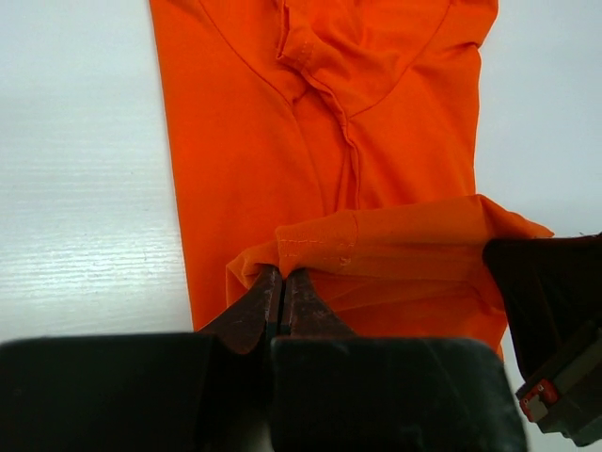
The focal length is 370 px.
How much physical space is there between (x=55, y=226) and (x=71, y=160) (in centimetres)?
4.0

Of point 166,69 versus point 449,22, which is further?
point 449,22

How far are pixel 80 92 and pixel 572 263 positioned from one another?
0.901 ft

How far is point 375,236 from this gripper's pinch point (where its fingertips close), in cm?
3.9

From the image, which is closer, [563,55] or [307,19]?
[307,19]

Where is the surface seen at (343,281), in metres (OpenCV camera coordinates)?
(0.018, 0.022, 0.163)

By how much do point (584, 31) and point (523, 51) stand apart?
7.9cm

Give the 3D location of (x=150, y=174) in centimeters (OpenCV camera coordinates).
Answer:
(-9.6, -3.5, 22.9)

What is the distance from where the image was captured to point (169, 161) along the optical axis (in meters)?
0.233

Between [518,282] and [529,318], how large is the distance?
17mm

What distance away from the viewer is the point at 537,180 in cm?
30.4

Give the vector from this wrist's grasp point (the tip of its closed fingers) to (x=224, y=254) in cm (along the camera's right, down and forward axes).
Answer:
(-4.3, -0.2, 7.9)

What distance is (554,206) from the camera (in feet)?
1.000

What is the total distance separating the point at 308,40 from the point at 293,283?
0.596 feet

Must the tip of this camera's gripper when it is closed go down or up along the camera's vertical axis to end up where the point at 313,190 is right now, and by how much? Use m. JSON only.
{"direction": "up", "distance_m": 0.043}

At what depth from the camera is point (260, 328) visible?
8.3 centimetres

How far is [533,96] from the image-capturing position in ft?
1.035

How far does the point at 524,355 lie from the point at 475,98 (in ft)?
0.676

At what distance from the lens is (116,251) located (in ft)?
0.718

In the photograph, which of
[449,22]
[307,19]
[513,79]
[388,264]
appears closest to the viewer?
[388,264]

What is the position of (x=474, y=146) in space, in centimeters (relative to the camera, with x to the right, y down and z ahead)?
(13.3, -6.6, 28.5)

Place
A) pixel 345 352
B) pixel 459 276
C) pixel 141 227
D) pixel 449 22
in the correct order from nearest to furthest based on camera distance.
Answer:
pixel 345 352
pixel 459 276
pixel 141 227
pixel 449 22

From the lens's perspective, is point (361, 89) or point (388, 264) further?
point (361, 89)

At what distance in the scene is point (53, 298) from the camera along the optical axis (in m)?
0.207

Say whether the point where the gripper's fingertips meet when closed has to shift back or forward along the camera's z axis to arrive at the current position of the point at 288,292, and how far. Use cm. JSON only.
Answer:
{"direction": "back", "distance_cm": 3.9}

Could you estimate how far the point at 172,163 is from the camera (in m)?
0.229

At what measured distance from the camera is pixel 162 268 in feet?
0.734
